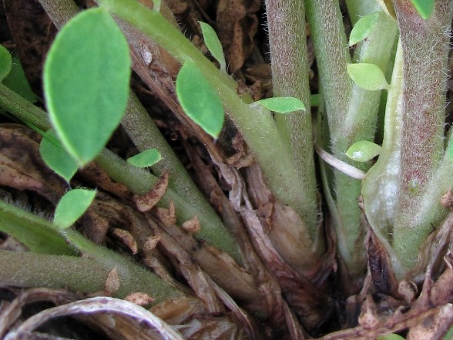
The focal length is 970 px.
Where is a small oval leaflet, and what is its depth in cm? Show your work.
Position in the image: (88, 82)
Edges: (80, 164), (94, 8)
Apparent span = √((94 − 80)² + (164 − 8)²) = 157 px
Actual span ≈ 1.4 cm
Depth = focal length × actual span ÷ apparent span = 970 × 1.4 ÷ 157 = 8.6 cm
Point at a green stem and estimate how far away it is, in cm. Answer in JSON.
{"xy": [285, 0], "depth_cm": 12.2}
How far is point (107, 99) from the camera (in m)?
0.090
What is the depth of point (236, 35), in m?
0.154
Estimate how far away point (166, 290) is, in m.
0.129
